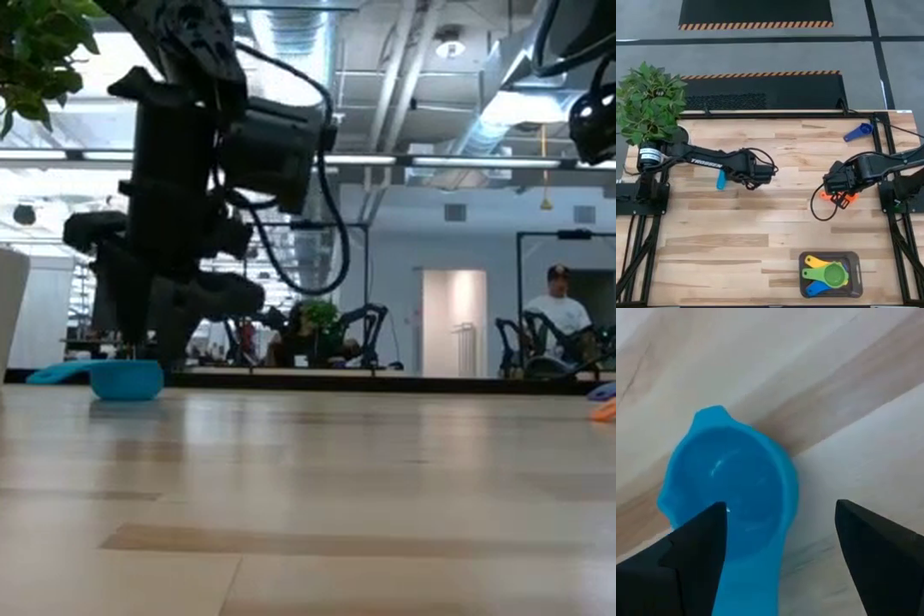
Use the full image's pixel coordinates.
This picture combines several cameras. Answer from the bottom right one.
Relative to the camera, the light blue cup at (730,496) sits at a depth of 0.158 metres.
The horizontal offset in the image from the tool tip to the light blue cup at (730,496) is 0.024 metres to the left.
